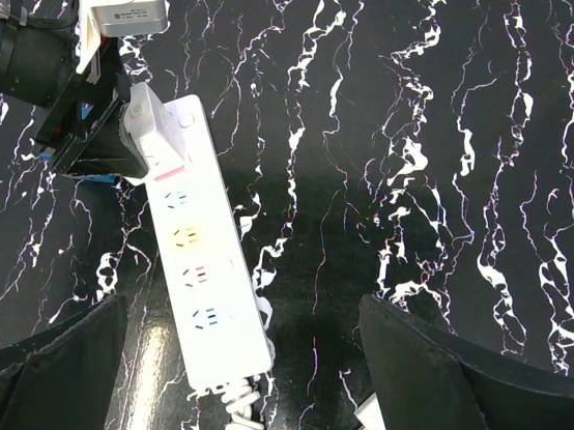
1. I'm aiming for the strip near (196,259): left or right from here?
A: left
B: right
A
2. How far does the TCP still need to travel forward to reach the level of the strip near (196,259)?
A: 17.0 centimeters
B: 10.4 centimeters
A
